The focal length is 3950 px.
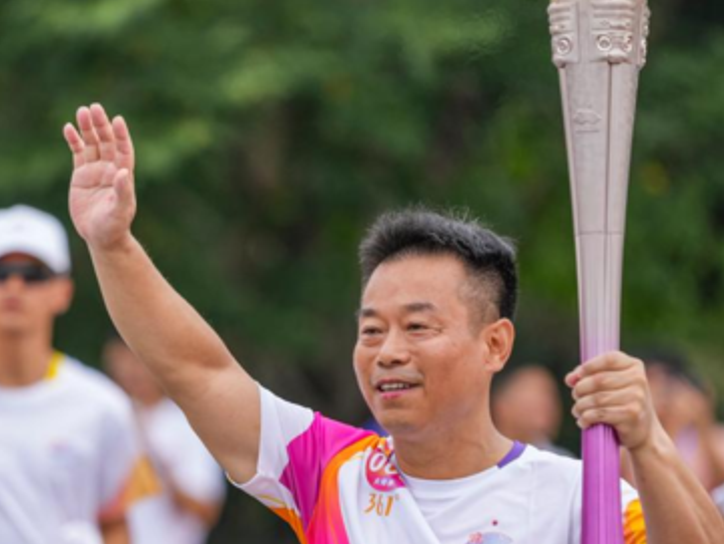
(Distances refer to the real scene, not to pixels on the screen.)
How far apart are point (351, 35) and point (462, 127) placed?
1837mm

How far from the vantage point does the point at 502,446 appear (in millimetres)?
7110

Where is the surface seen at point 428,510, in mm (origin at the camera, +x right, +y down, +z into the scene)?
(116, 417, 6898)

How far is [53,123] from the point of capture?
21200 mm

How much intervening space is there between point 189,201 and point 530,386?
8812mm

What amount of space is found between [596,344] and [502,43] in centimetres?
257

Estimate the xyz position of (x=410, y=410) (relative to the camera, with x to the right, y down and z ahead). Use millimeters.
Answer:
(82, 236, 6740)

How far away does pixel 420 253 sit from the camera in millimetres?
6969

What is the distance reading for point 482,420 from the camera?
7021mm

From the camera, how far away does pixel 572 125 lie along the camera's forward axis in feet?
20.6

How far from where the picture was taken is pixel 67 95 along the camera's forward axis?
21.2 metres

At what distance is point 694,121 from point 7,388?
31.6ft

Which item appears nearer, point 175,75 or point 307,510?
point 307,510

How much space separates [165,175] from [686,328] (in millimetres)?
6686

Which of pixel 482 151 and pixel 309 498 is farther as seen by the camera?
pixel 482 151

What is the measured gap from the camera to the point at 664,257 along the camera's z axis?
77.0ft

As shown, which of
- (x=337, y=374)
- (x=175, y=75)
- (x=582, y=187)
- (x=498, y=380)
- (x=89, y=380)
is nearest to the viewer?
(x=582, y=187)

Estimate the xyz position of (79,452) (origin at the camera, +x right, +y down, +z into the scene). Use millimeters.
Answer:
(-859, 548, 11988)

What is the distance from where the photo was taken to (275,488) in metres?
7.12

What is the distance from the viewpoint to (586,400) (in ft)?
19.6

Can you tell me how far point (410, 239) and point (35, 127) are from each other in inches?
574

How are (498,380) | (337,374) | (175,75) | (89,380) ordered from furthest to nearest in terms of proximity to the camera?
(337,374), (175,75), (498,380), (89,380)

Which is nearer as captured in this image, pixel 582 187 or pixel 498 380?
pixel 582 187
